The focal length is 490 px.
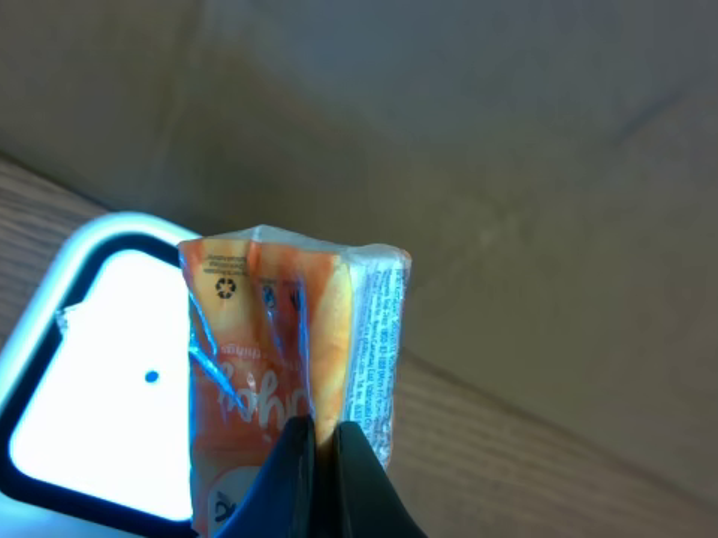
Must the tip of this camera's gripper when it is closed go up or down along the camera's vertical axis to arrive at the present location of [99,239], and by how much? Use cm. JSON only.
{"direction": "up", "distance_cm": 4.4}

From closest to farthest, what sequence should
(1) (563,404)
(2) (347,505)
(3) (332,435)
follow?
(2) (347,505) < (3) (332,435) < (1) (563,404)

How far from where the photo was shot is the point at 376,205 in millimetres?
223

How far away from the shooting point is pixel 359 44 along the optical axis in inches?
6.57

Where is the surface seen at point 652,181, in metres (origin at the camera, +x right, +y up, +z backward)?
(0.109, 0.033, -0.187)

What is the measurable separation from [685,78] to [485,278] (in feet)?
0.382

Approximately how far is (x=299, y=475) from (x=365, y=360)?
0.033m

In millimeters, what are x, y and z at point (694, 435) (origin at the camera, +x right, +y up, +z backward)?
(210, -105, -316)

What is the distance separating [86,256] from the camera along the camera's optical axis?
151 millimetres

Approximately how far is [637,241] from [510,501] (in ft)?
0.572

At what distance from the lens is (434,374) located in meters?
0.309

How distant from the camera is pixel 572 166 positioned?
0.188 m

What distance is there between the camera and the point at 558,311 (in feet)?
0.828

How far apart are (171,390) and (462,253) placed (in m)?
0.145

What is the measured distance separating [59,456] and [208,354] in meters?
0.076

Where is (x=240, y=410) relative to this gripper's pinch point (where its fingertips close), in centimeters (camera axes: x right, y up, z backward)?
(-1.9, 0.5, -0.6)

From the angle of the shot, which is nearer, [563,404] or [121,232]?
[121,232]

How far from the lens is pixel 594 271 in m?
0.227

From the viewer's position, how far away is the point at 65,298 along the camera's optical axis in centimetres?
14.7

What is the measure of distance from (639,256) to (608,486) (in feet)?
0.670

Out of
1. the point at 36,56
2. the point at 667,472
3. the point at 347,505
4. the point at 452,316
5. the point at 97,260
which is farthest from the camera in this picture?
the point at 667,472

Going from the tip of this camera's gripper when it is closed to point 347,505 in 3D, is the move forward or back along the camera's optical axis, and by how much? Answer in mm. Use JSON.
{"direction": "back", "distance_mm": 33}

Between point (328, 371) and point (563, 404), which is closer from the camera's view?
point (328, 371)

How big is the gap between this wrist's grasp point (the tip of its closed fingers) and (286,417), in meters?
0.010

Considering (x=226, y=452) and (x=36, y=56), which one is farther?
(x=36, y=56)

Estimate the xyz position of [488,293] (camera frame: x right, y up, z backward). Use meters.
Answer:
(0.066, -0.013, -0.253)

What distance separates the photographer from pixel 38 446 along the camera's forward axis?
135 mm
